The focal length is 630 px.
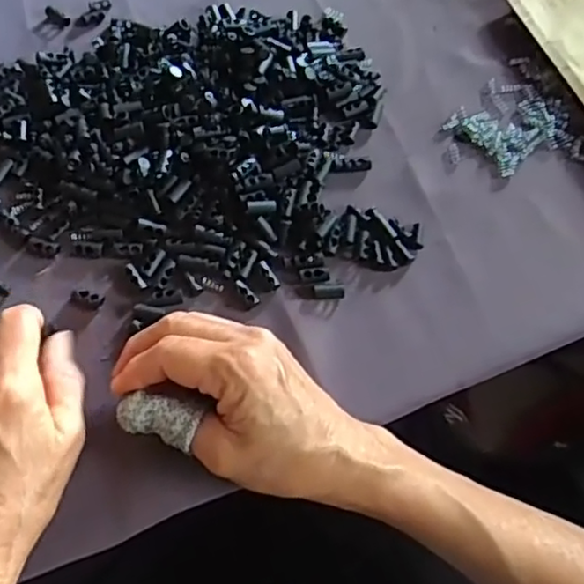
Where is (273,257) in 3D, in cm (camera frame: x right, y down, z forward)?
(-1.2, -2.3, 38.1)

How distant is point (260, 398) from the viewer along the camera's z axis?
299 millimetres

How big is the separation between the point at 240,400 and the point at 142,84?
0.22m

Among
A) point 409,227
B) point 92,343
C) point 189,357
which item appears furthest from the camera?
point 409,227

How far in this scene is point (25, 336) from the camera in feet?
1.04

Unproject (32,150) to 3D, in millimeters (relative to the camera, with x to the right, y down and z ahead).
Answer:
(-166, -91, 386)

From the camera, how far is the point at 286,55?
412 mm

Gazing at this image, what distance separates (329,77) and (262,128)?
6.4 centimetres

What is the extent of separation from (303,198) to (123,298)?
0.12m

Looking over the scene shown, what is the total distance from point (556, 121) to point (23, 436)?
1.239ft

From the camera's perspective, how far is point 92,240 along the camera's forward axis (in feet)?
1.22

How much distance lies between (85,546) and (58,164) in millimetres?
213

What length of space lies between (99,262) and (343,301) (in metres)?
0.15

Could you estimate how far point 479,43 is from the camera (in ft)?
1.47

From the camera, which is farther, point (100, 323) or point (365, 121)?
point (365, 121)

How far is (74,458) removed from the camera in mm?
320

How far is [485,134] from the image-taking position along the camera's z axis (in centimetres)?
42.0

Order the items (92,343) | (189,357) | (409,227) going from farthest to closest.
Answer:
(409,227), (92,343), (189,357)

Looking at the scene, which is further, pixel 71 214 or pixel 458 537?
pixel 71 214

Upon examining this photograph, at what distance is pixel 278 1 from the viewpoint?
17.50 inches

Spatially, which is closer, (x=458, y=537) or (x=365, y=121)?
(x=458, y=537)

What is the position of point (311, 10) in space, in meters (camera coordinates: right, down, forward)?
(0.014, -0.208, 0.442)

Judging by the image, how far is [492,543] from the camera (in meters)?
0.31
